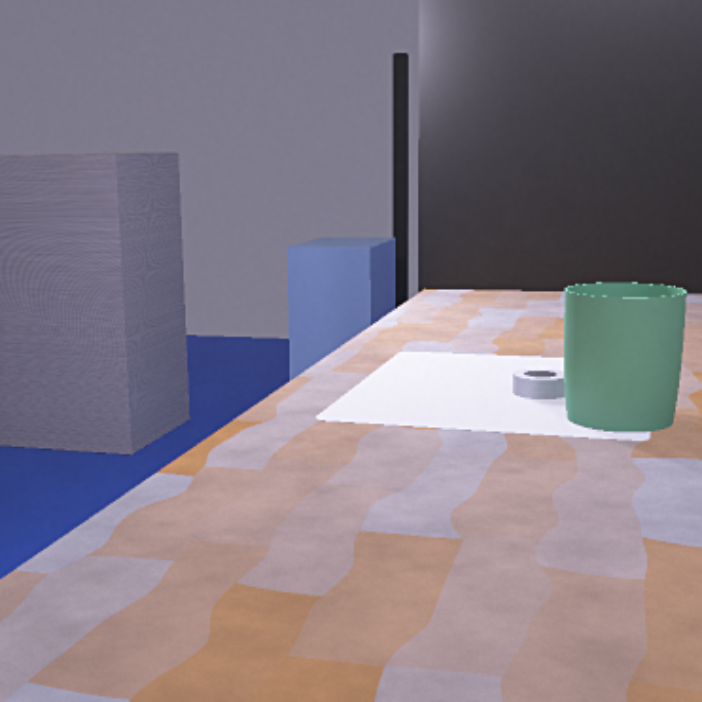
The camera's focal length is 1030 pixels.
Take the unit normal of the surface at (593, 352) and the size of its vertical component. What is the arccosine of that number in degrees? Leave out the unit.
89
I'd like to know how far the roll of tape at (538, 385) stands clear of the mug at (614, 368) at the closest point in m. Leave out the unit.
0.041
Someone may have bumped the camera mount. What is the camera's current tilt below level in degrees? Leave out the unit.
11
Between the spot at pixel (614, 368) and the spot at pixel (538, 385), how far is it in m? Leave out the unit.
0.134
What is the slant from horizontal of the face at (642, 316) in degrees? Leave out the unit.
90
